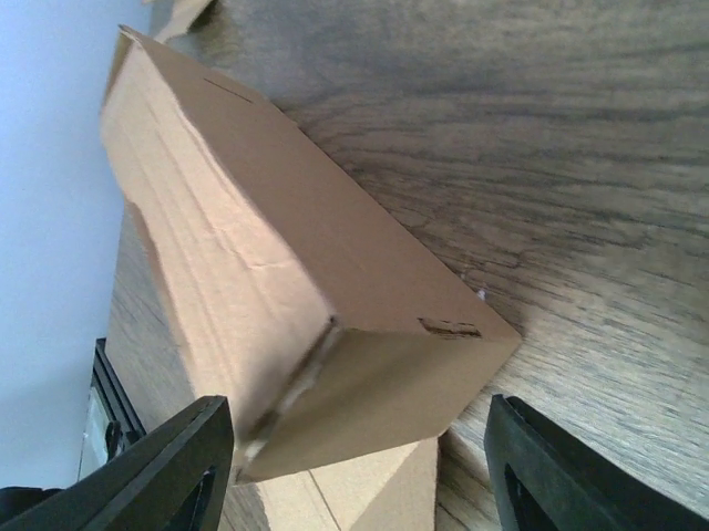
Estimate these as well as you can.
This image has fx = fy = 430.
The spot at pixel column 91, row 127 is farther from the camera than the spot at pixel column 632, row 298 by 40.9 cm.
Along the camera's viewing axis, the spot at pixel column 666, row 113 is 12.2 cm out.
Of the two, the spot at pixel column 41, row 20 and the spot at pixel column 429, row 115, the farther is the spot at pixel column 41, row 20.
